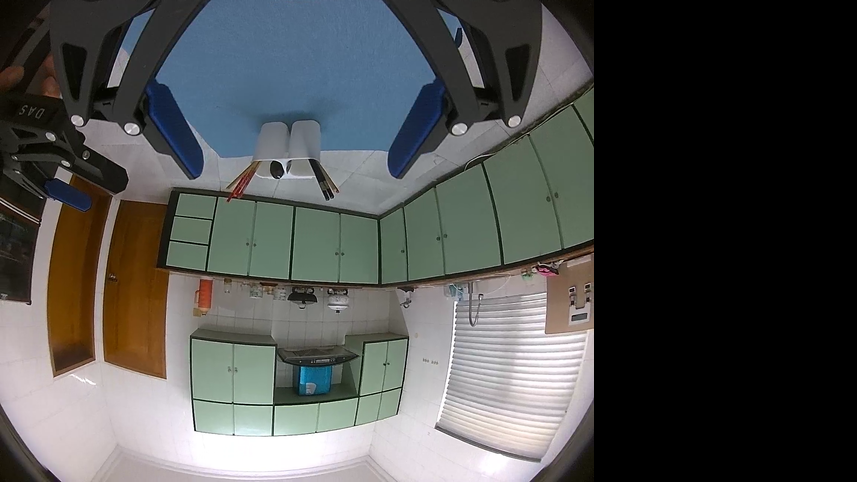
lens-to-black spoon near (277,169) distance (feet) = 1.7
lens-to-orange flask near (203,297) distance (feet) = 6.0
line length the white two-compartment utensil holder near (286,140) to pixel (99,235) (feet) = 8.8
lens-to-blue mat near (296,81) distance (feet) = 1.2
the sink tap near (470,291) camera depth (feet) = 4.7
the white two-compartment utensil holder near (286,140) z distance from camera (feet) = 1.6
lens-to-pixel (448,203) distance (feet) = 4.5
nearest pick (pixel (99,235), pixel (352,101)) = pixel (352,101)
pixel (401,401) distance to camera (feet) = 6.7
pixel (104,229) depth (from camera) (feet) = 6.5
